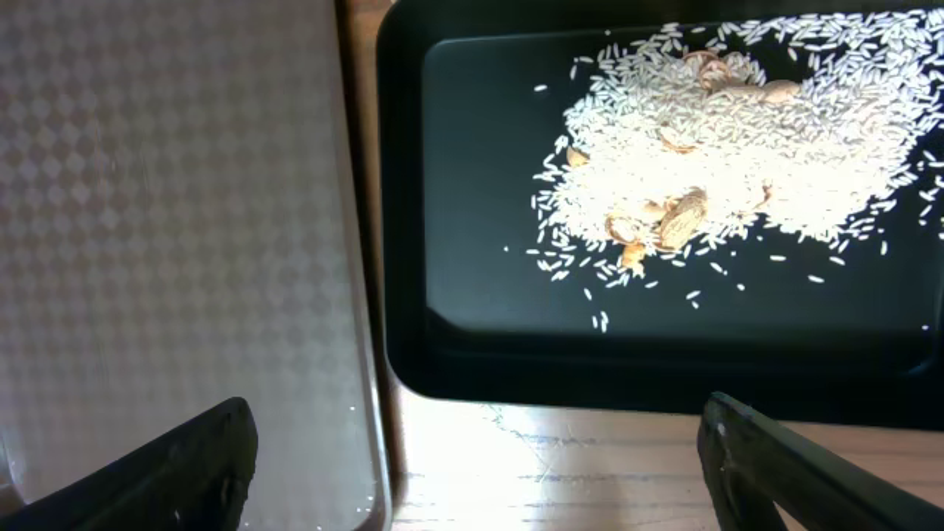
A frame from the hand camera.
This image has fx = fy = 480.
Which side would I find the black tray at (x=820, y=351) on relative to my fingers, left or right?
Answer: right
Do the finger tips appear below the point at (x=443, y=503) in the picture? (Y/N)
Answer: N
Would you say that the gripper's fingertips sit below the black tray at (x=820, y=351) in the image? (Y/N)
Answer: Y
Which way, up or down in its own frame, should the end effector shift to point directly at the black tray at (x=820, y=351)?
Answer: down
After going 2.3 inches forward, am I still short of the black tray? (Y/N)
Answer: Y
